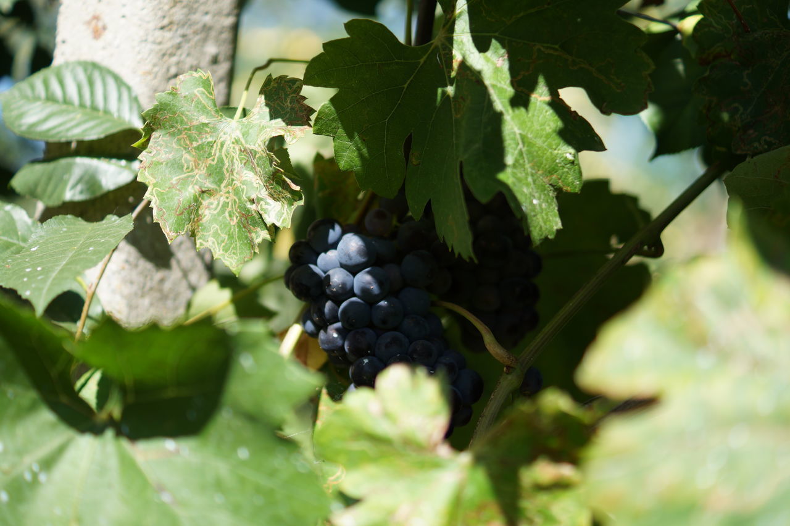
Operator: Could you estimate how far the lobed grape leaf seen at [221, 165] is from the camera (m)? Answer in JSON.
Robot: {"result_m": 0.392}
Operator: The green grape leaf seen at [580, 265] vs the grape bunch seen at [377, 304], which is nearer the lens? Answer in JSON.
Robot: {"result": "grape bunch"}
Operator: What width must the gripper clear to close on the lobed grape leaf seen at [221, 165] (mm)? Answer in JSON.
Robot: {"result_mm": 82}
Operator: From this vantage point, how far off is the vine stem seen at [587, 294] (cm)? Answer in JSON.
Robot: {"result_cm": 37.6}
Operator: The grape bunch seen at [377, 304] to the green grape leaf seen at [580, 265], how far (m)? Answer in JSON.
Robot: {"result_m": 0.162}
